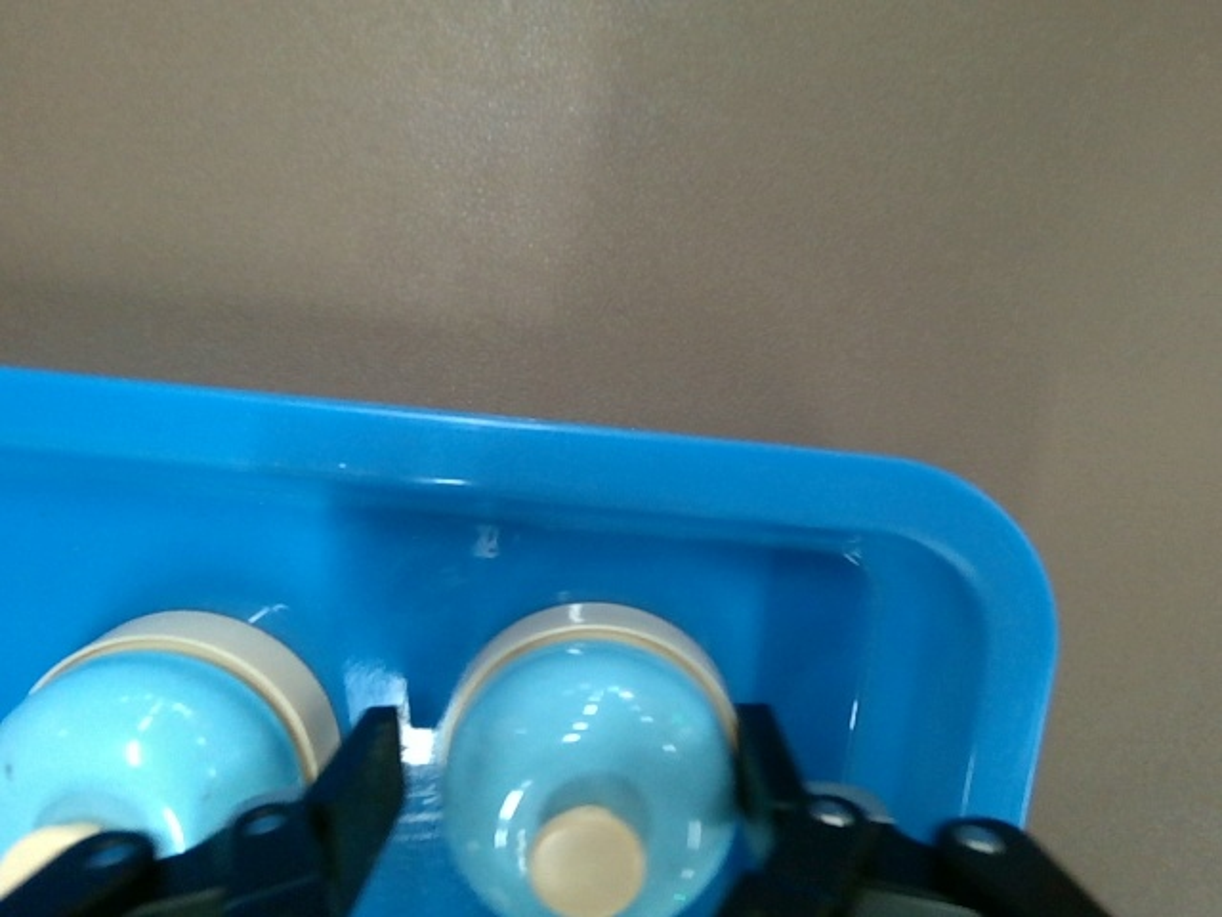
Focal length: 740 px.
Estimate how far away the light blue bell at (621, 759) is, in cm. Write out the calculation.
Real span ≈ 5.4 cm
Edge pixels: (436, 759), (736, 759)
Span in pixels = 736 - 436 = 300 px
Distance = focal length · real span / span in pixels = 740 · 5.4 / 300 = 13.3 cm
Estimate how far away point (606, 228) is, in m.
0.156
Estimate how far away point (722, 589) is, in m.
0.162
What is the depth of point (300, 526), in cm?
15.9
